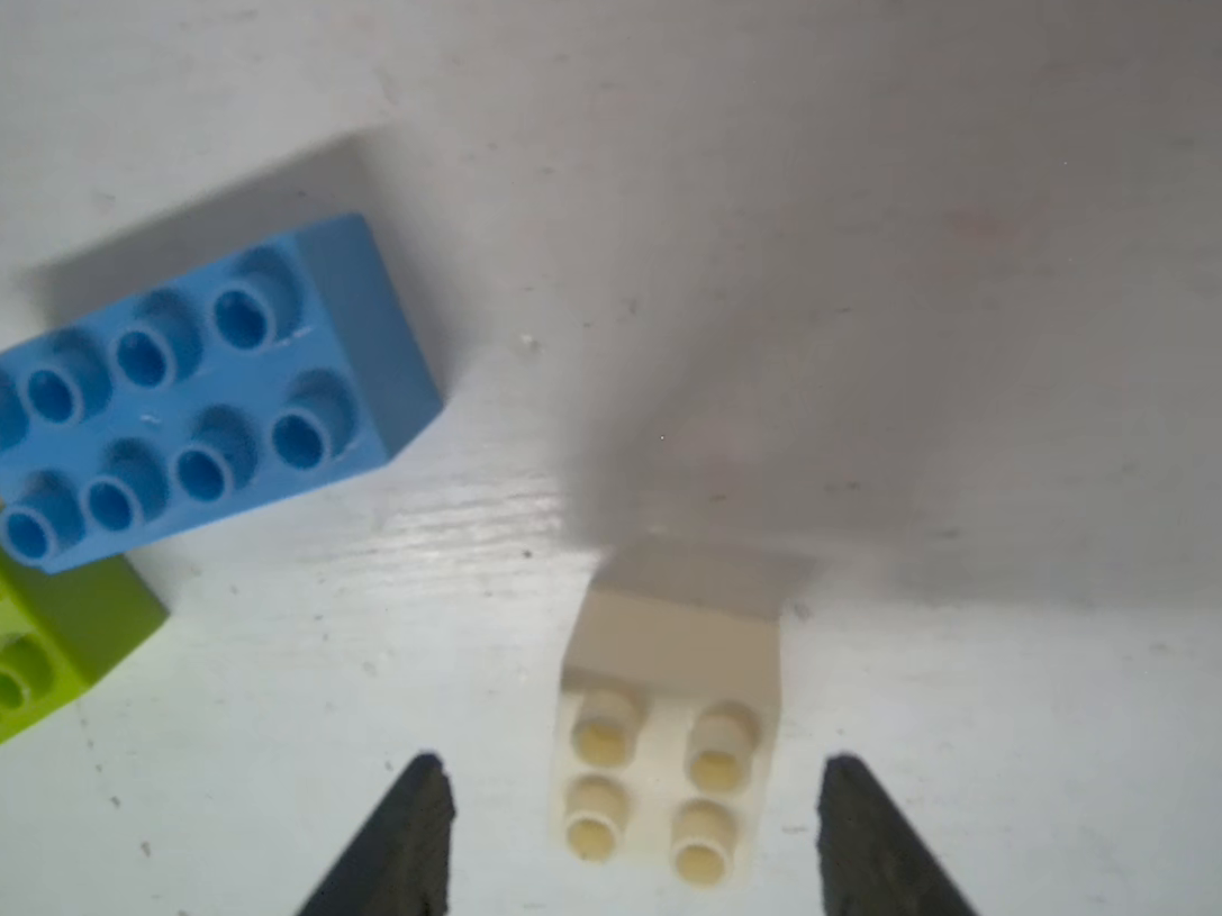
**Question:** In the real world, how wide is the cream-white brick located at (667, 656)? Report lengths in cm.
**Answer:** The width of the cream-white brick located at (667, 656) is 3.2 centimetres.

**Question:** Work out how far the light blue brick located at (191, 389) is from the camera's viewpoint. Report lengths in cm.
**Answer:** The camera sees the light blue brick located at (191, 389) at a depth of 10.4 centimetres.

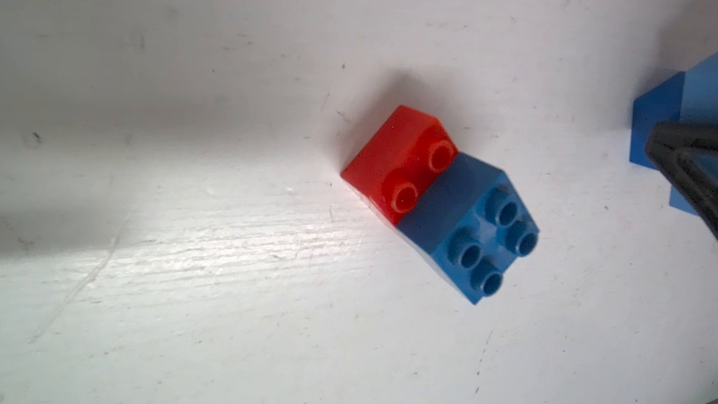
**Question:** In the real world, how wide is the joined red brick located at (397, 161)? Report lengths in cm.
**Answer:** The width of the joined red brick located at (397, 161) is 3.1 centimetres.

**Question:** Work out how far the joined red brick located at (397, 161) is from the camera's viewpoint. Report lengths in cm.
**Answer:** The camera sees the joined red brick located at (397, 161) at a depth of 12.8 centimetres.

